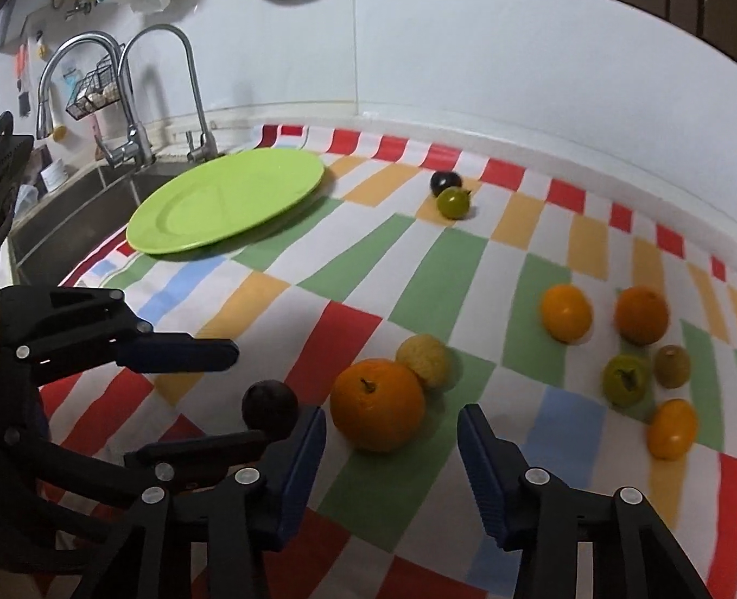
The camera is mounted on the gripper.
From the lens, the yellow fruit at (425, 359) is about 14.9 cm away.
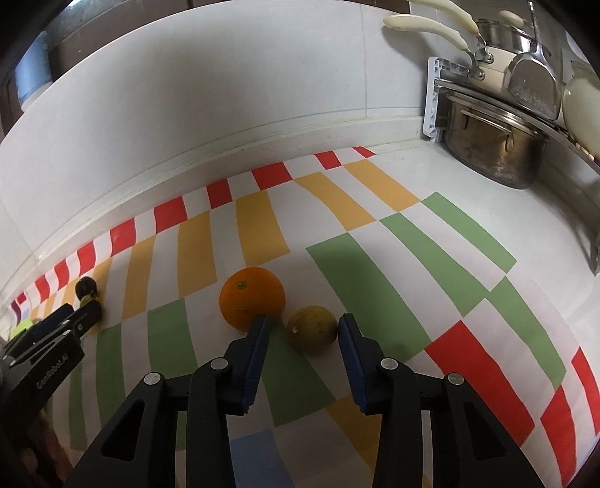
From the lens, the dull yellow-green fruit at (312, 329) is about 11.9 cm away.
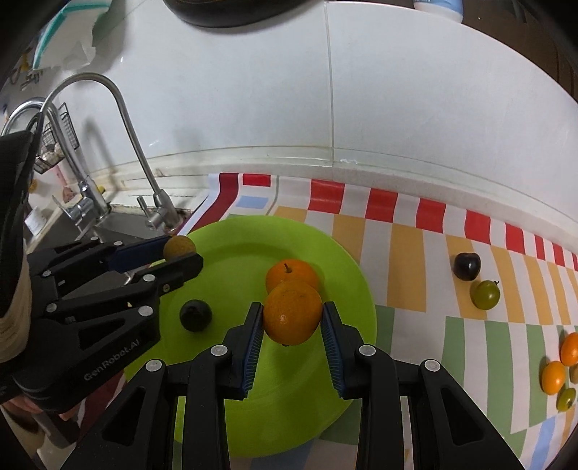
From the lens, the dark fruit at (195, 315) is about 15.7 cm away.
